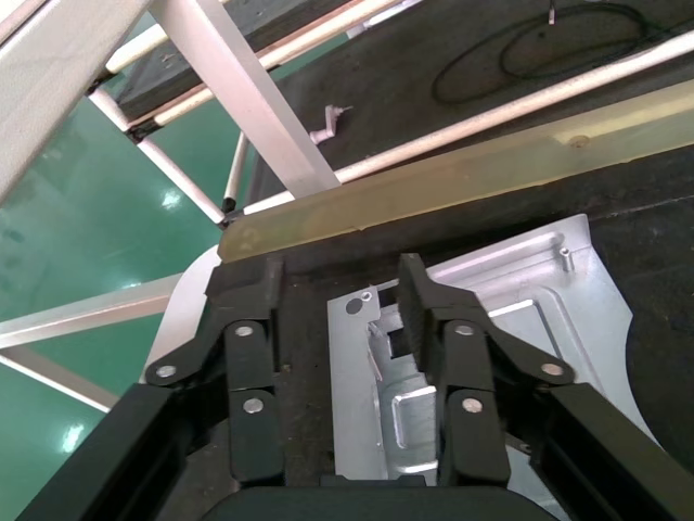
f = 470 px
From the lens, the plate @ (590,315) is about 0.190 m away.
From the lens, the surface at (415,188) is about 0.241 m away.
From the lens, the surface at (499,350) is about 0.118 m away.
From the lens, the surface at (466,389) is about 0.102 m away.
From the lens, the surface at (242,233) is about 0.297 m away.
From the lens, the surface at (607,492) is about 0.089 m away.
